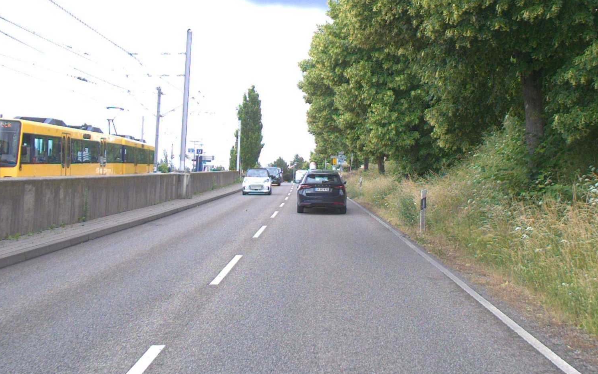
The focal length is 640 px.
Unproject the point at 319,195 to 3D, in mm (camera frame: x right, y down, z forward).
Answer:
(695, 277, 21556)

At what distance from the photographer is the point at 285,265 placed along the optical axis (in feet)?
34.5

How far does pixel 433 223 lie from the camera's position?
15.6 meters

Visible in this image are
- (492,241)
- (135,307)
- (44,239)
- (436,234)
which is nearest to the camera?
(135,307)

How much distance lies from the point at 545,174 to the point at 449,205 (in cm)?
404

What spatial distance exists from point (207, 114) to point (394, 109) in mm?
28941

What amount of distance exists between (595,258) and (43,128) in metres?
25.7

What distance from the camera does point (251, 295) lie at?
26.4 feet

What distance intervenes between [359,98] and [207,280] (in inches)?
690

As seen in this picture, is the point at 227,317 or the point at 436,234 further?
the point at 436,234

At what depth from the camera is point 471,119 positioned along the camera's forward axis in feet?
47.7

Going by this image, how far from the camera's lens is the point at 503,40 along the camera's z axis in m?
12.6

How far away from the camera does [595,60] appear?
32.6ft

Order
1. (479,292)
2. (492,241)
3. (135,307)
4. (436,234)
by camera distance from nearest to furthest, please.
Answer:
(135,307) → (479,292) → (492,241) → (436,234)

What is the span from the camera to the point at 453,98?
14.6m

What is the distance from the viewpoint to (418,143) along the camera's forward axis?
27.9 meters

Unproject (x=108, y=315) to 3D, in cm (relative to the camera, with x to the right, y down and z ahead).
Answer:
(-201, 130, 701)

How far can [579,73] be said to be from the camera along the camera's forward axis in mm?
10124

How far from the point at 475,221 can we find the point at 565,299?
595 cm

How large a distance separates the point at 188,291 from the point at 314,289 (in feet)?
5.23

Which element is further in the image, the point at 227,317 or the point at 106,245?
the point at 106,245

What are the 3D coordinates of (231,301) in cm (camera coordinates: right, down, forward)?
(-79, 127, 765)

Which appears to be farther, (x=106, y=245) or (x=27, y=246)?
(x=106, y=245)
